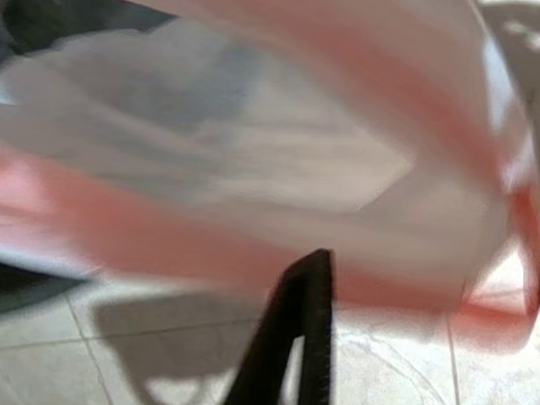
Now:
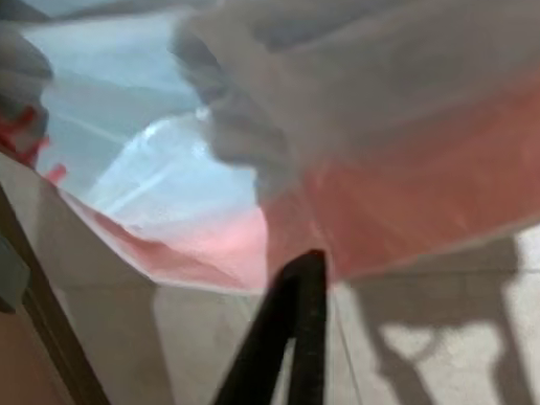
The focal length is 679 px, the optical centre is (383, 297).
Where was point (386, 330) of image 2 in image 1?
[152, 384]
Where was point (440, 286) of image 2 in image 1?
[197, 337]
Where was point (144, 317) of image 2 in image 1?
out of view
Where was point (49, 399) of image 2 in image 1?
out of view
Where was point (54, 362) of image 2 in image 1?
out of view
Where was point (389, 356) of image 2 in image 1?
out of view
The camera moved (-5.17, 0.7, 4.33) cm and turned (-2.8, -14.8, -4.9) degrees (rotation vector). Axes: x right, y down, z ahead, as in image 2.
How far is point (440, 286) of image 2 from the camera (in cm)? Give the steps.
Same point in image 1: (197, 337)
Lens distortion: small
Without the rotation = (197, 337) rotated by (2.8, 14.8, 4.9) degrees = (376, 295)
Parallax in x = 376 - 440 = -64 px
Pixels from centre = 376 - 383 = -7 px
Depth = (focal length · move right - pixels from centre · move ahead) / parallax = (679 · (-5.17) - (-7) · 4.33) / (-64) = (-3510.43 - (-30.31)) / (-64) = -3480.12 / (-64) = 54.4 cm
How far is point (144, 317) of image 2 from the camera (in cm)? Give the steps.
Same point in image 1: out of view, so can't triangulate
Depth by eye ≈ 66.1 cm
